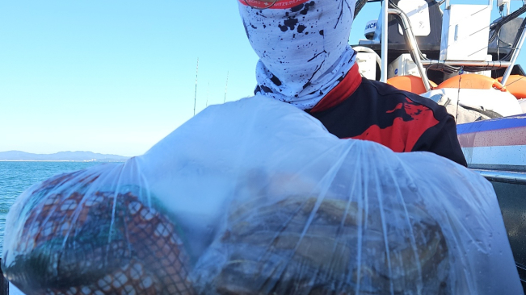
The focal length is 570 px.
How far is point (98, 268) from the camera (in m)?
0.51
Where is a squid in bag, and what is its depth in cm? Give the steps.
Pixel: (282, 254)
Edges: (7, 218), (520, 290)
Size in the image = sqrt((520 - 7)^2 + (290 - 218)^2) = 518 px
Real size: about 46.1 cm
Depth = focal length * real size / size in the image = 570 * 46.1 / 518 = 50.7 cm
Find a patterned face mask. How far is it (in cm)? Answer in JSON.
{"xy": [303, 43], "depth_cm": 72.8}
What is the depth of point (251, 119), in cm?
54.7
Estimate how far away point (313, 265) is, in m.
0.49
